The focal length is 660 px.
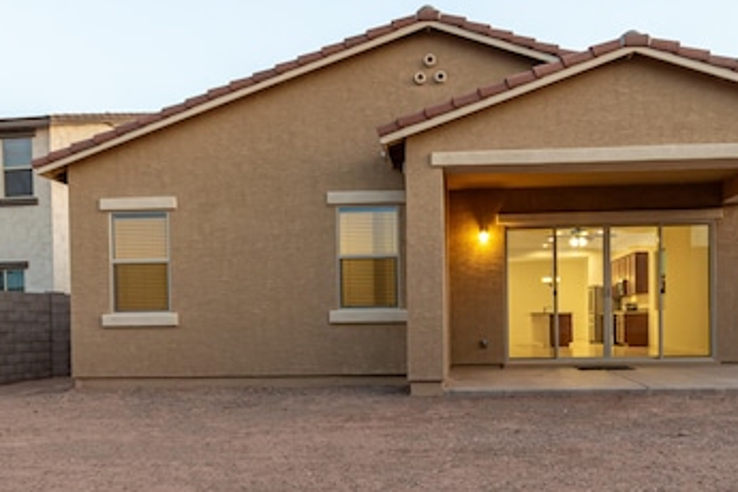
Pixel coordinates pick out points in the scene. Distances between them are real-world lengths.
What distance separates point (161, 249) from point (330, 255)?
2.77 metres

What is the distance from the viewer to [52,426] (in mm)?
7410

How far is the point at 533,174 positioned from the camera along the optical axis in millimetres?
9633

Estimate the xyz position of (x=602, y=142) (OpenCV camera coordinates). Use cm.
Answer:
(307, -135, 858)

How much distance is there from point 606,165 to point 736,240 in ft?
15.8

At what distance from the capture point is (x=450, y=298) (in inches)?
470

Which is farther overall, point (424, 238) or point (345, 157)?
point (345, 157)

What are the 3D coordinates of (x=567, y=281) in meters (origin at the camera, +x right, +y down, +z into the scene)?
(3.84, 0.68, 12.37)

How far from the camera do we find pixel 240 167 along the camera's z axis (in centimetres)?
1103

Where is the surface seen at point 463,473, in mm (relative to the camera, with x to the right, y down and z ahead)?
(712, 1719, 4758)

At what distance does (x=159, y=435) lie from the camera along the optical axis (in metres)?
6.73

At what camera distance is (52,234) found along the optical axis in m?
18.4

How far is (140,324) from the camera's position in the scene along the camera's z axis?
1085 cm

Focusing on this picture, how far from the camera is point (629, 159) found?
8.51 meters

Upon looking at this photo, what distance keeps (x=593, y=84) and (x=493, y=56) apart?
312 centimetres

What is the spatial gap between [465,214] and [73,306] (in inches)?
269

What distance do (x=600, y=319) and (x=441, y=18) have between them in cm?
618

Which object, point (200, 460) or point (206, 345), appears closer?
point (200, 460)

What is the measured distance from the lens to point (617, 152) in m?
8.50

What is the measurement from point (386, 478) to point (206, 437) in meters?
2.54

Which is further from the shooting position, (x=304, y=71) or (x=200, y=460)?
(x=304, y=71)

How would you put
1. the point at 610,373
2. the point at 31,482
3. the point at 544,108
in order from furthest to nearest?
the point at 610,373, the point at 544,108, the point at 31,482

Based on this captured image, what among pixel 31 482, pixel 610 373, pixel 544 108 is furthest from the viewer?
pixel 610 373
